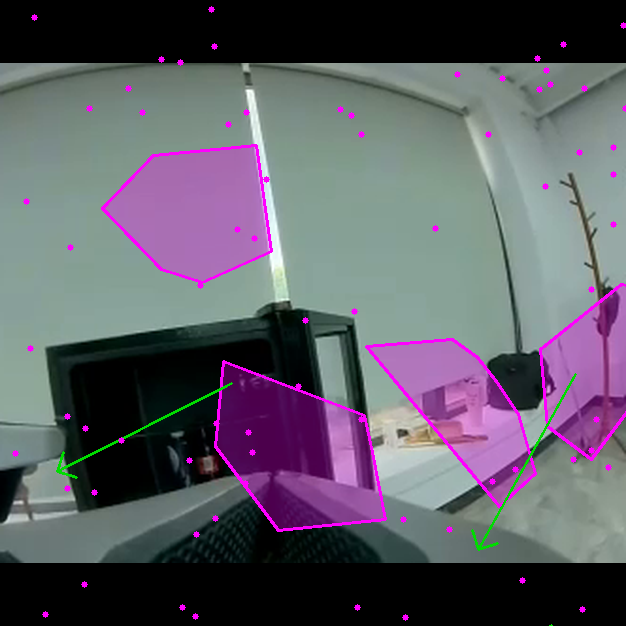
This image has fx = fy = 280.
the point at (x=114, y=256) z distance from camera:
95 cm.
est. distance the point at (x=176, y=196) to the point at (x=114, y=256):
36 cm.
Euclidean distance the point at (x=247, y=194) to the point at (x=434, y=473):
152 cm.
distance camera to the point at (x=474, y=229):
180 cm.
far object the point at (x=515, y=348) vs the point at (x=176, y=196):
The point at (x=515, y=348).
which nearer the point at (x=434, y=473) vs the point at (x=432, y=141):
The point at (x=434, y=473).
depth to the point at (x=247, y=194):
120 cm.
